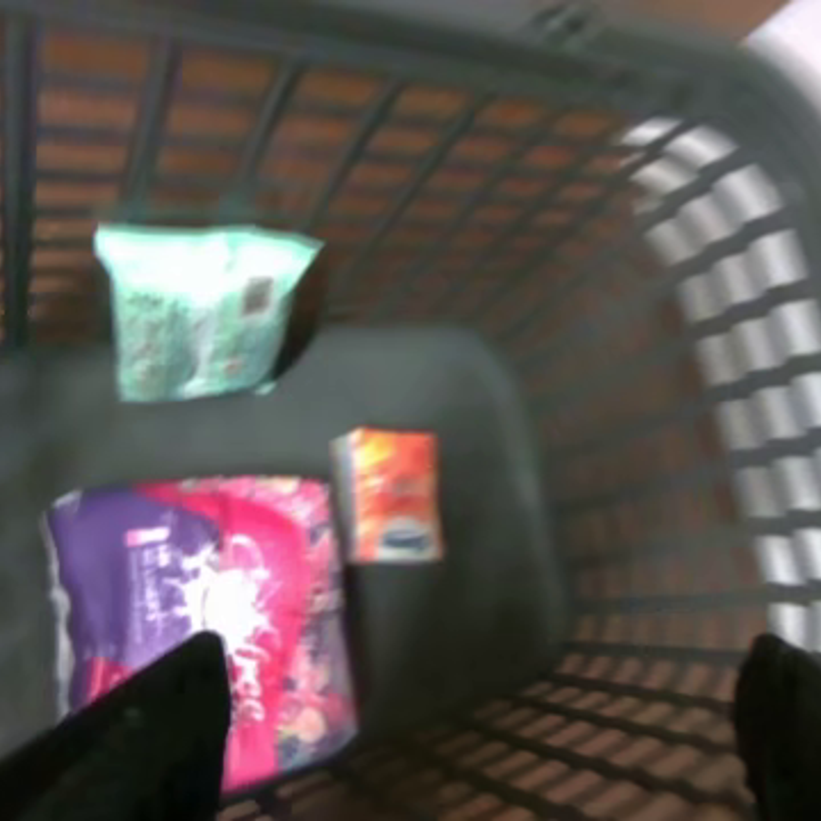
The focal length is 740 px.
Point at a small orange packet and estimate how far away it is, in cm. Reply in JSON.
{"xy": [386, 459], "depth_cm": 41.3}
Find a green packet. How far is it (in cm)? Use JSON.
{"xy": [204, 281], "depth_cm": 30.1}
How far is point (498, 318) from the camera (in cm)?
46.8
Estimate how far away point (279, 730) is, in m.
0.317
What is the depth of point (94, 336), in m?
0.362
